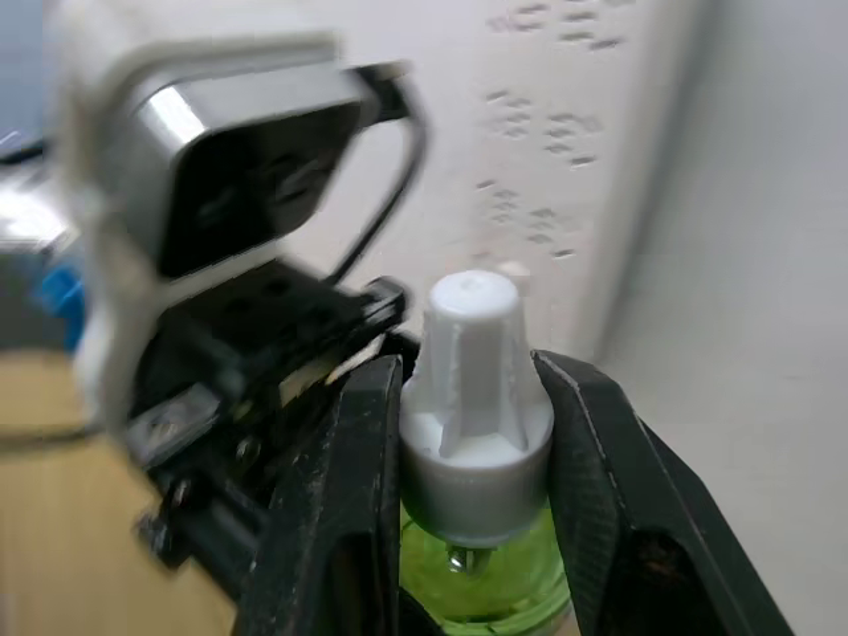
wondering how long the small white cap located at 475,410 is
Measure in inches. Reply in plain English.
Judging from the image, the small white cap located at 475,410 is about 1.7 in long.
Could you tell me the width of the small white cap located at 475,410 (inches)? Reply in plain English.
Measured across, the small white cap located at 475,410 comes to 0.9 in.
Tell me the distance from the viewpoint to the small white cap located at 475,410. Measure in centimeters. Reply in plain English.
The z-distance from the camera to the small white cap located at 475,410 is 7.6 cm.
